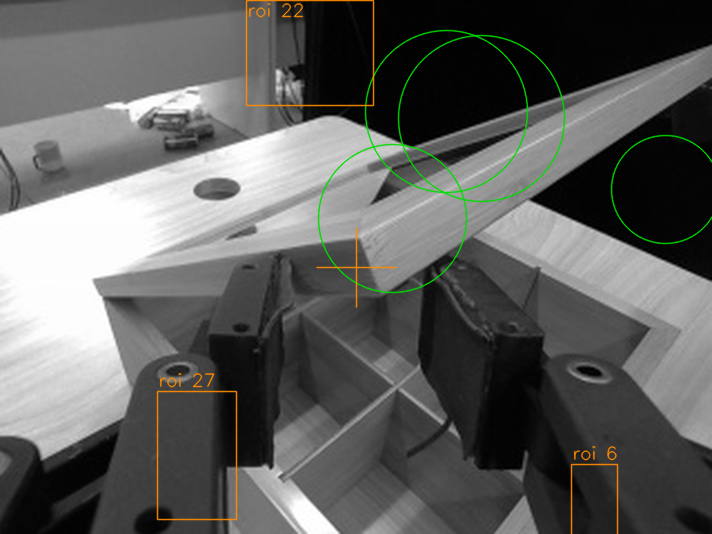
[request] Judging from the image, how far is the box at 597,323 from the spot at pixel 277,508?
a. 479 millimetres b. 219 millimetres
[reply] b
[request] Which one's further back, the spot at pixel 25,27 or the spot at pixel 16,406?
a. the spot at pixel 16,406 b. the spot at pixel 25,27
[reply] b
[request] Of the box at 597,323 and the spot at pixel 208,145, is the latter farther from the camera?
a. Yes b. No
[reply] a
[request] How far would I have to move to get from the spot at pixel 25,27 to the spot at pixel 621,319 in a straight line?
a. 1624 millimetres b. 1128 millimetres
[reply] a
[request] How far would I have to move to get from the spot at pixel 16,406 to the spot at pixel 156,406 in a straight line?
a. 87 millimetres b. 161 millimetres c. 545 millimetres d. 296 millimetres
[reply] d
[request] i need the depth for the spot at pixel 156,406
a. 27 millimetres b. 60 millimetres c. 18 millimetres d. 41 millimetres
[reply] b
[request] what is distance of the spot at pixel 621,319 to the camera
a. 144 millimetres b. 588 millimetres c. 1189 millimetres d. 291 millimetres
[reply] d
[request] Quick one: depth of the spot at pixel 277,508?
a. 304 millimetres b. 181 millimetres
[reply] b
